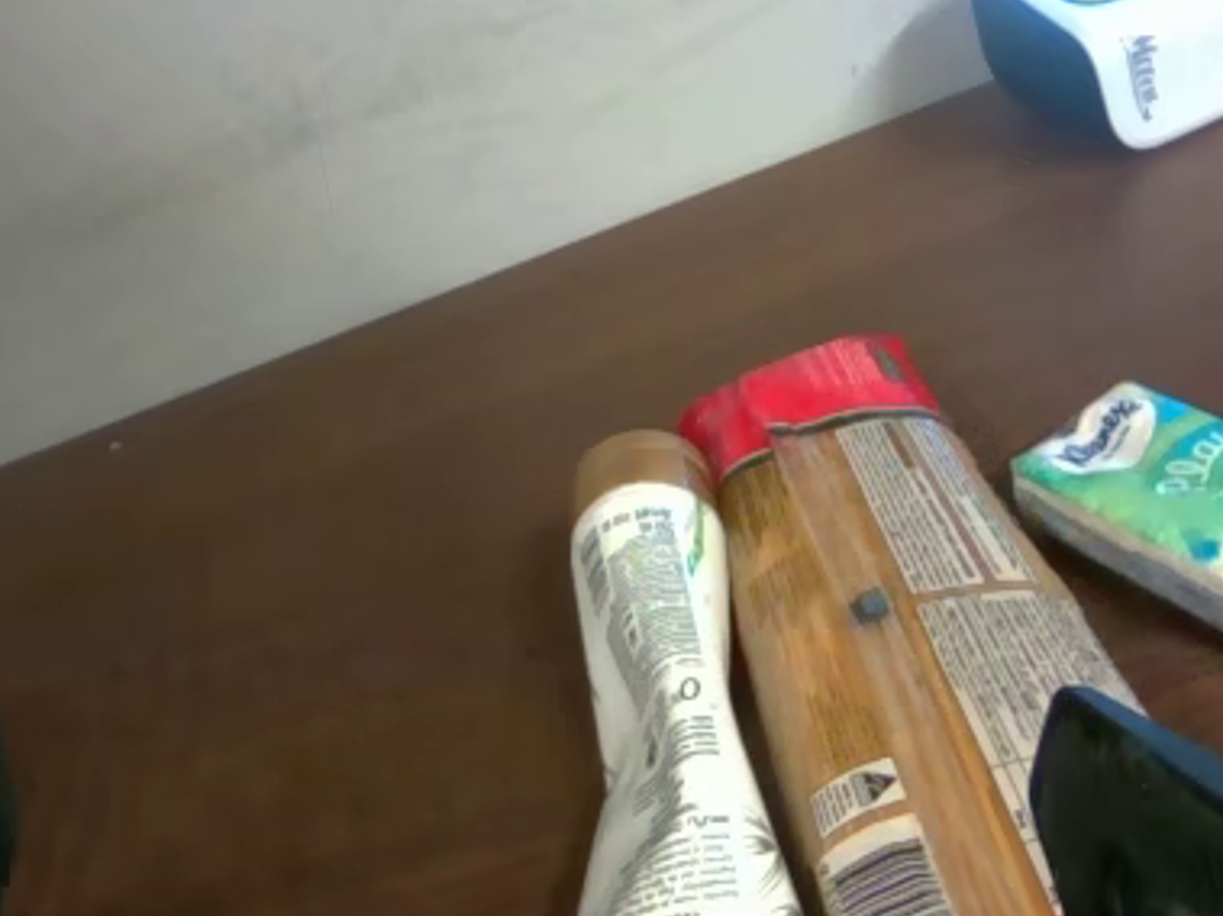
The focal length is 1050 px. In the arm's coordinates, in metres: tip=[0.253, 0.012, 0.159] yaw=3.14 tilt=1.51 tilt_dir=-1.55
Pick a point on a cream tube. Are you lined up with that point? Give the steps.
Cream tube: pixel (688, 882)
Where the gripper would land if lowered vertically: below the picture
Offset right in the picture ≈ -0.015 m
Offset up in the picture ≈ 0.071 m
Picture right, in the arm's axes = (cos(yaw), sin(yaw)) = (cos(3.14), sin(3.14)) = (-1.000, 0.002)
Picture up, in the arm's axes = (-sin(yaw), cos(yaw)) = (-0.002, -1.000)
Move = offset right × picture right + offset up × picture up = -0.015 × (-1.000, 0.002) + 0.071 × (-0.002, -1.000) = (0.015, -0.071) m
Goal = tip + move = (0.253, 0.012) + (0.015, -0.071) = (0.268, -0.059) m
Length of the move = √(0.015² + (-0.071)²) = 0.073 m
Lined up (within 0.02 m)? 0.073 ≥ 0.02, so no
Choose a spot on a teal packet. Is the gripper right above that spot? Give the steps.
Teal packet: pixel (1218, 511)
Where the gripper would land if lowered vertically: below the picture
Offset right in the picture ≈ 0.127 m
Offset up in the picture ≈ 0.139 m
Picture right, in the arm's axes = (cos(yaw), sin(yaw)) = (cos(3.14), sin(3.14)) = (-1.000, 0.002)
Picture up, in the arm's axes = (-sin(yaw), cos(yaw)) = (-0.002, -1.000)
Move = offset right × picture right + offset up × picture up = 0.127 × (-1.000, 0.002) + 0.139 × (-0.002, -1.000) = (-0.127, -0.139) m
Goal = tip + move = (0.253, 0.012) + (-0.127, -0.139) = (0.126, -0.127) m
Length of the move = √((-0.127)² + (-0.139)²) = 0.188 m
Lined up (within 0.02 m)? 0.188 ≥ 0.02, so no
